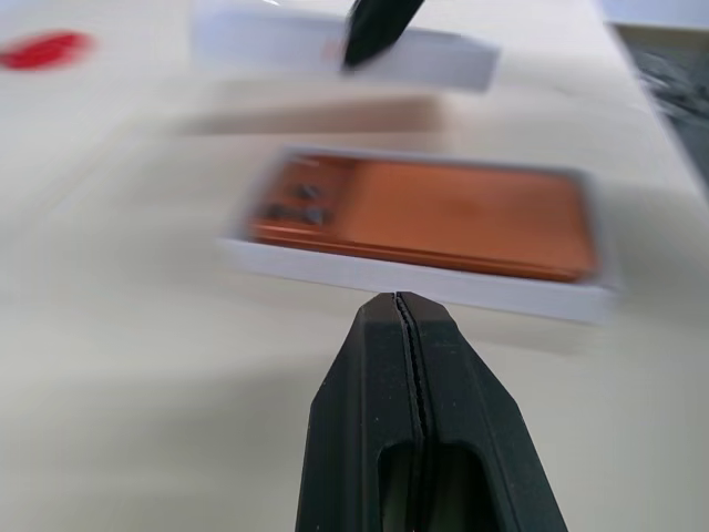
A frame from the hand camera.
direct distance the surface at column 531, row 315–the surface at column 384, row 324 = 12.9 cm
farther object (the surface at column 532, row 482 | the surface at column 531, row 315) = The surface at column 531, row 315
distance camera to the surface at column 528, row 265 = 19.2 cm
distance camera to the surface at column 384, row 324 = 7.6 cm
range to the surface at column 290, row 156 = 26.2 cm
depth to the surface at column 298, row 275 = 21.0 cm
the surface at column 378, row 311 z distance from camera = 8.2 cm
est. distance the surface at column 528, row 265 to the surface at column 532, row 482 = 15.0 cm
